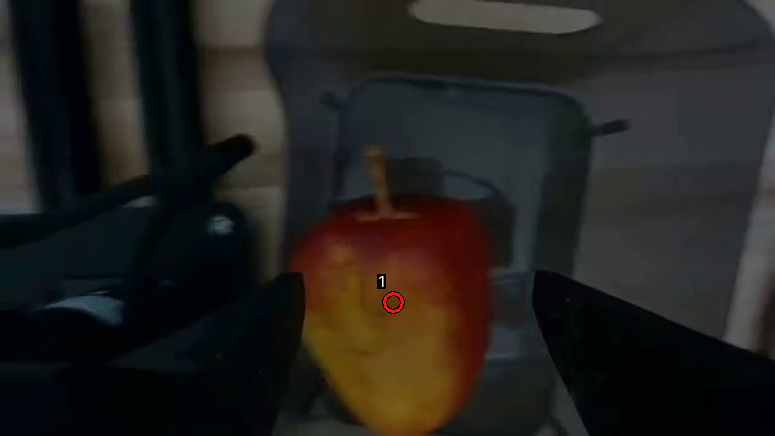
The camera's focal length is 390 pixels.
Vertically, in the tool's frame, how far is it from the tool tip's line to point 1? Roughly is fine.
14 mm down relative to the gripper axis.
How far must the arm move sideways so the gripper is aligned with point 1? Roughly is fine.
Looks like 9 mm to the left.
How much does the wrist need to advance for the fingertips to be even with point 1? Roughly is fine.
Approximately 15 mm.
